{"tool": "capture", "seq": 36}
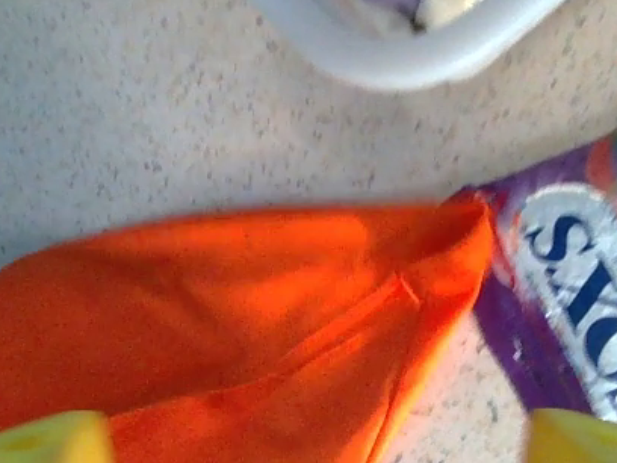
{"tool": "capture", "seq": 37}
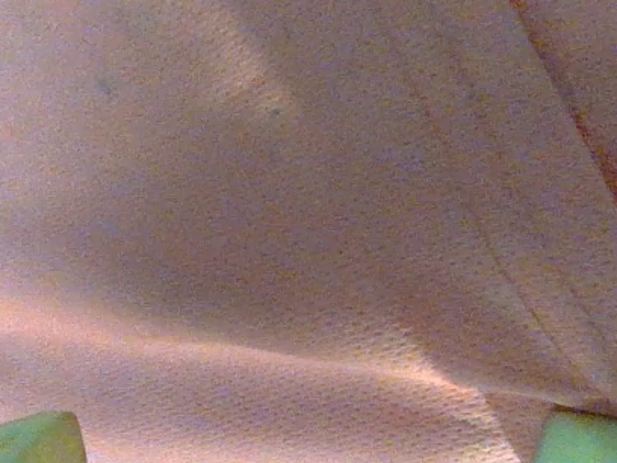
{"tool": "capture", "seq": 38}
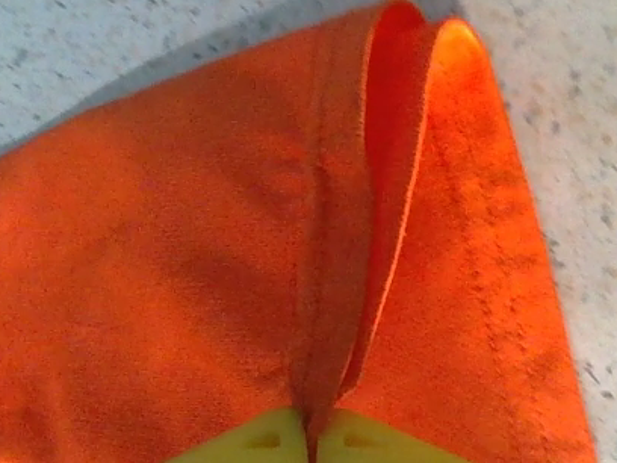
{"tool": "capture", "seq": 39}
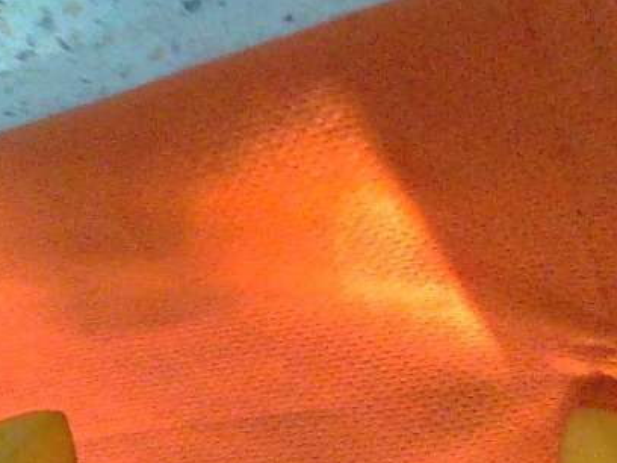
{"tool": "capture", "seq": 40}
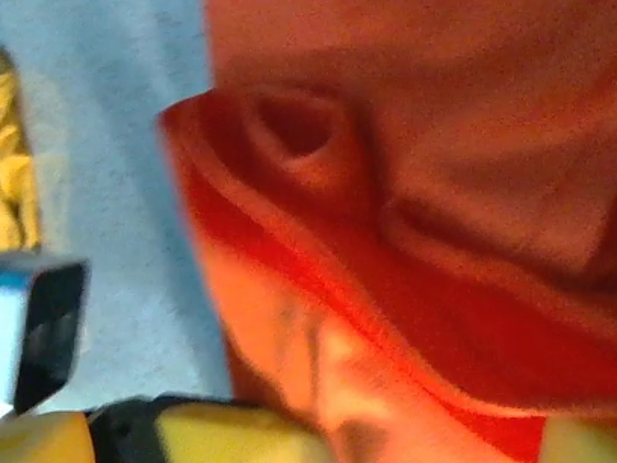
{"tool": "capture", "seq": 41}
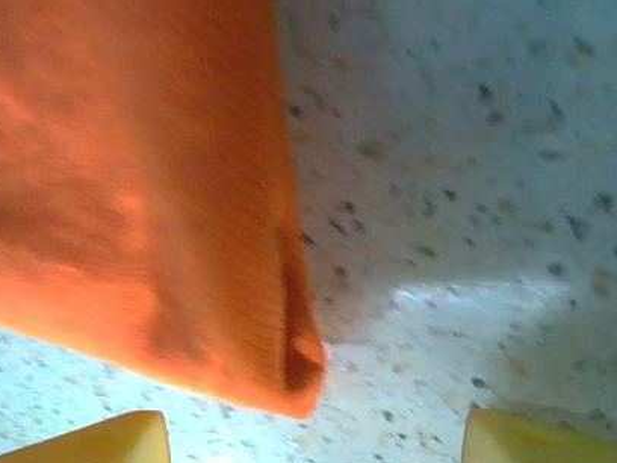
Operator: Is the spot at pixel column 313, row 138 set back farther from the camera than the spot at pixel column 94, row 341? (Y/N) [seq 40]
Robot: N
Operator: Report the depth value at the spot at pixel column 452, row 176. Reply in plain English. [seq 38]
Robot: The range from the camera to the spot at pixel column 452, row 176 is 5.4 inches.
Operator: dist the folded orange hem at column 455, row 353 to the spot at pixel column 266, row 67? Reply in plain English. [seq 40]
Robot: Between the folded orange hem at column 455, row 353 and the spot at pixel column 266, row 67, the distance is 3.9 inches.
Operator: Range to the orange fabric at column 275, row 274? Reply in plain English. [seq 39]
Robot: The orange fabric at column 275, row 274 sits 4.0 inches from the camera.
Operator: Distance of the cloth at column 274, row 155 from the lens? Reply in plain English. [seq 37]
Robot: Along the camera's viewing axis, the cloth at column 274, row 155 is 3.7 inches out.
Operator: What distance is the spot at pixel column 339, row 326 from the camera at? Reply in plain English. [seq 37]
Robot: The camera is separated from the spot at pixel column 339, row 326 by 3.8 inches.
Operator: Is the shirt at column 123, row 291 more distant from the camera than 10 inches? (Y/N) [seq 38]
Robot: N
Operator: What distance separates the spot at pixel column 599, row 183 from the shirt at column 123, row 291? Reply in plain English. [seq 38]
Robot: Between the spot at pixel column 599, row 183 and the shirt at column 123, row 291, the distance is 5.1 inches.
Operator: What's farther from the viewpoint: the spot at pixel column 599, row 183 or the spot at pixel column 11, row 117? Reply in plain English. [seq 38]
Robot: Comparing how far the spot at pixel column 599, row 183 and the spot at pixel column 11, row 117 are from the camera, the farther is the spot at pixel column 11, row 117.
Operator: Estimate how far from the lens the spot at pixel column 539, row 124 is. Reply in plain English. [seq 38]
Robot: The spot at pixel column 539, row 124 is at a depth of 5.1 inches.
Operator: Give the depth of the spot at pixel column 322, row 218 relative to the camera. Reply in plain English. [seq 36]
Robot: The distance from the camera to the spot at pixel column 322, row 218 comes out to 10.1 inches.
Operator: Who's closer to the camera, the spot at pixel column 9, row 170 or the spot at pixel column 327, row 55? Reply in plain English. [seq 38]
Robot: Of the spot at pixel column 9, row 170 and the spot at pixel column 327, row 55, the lower depth value goes to the spot at pixel column 327, row 55.
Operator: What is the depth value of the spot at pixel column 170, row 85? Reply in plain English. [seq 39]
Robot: Measured from the camera, the spot at pixel column 170, row 85 is 3.8 inches away.
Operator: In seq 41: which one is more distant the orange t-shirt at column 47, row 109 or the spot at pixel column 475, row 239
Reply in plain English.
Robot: Between the spot at pixel column 475, row 239 and the orange t-shirt at column 47, row 109, the one that lies farther from the camera is the orange t-shirt at column 47, row 109.
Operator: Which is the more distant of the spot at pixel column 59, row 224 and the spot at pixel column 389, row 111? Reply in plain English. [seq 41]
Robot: Of the spot at pixel column 59, row 224 and the spot at pixel column 389, row 111, the one farther from the camera is the spot at pixel column 59, row 224.
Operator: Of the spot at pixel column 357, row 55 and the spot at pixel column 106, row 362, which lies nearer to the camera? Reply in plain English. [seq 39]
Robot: Between the spot at pixel column 106, row 362 and the spot at pixel column 357, row 55, the nearer to the camera turns out to be the spot at pixel column 357, row 55.
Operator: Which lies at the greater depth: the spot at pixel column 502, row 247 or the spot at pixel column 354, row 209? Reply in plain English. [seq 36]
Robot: Of the spot at pixel column 502, row 247 and the spot at pixel column 354, row 209, the camera is farther from the spot at pixel column 354, row 209.
